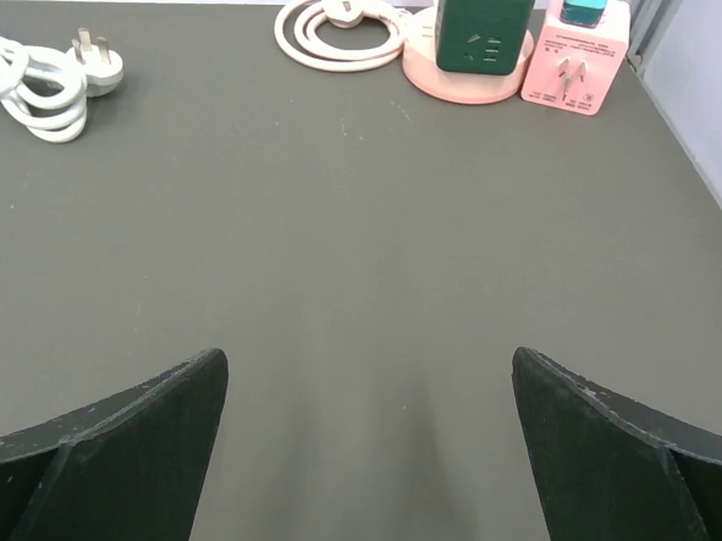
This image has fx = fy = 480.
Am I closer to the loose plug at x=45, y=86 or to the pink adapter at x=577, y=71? pink adapter
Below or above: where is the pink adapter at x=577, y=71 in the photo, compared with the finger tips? above
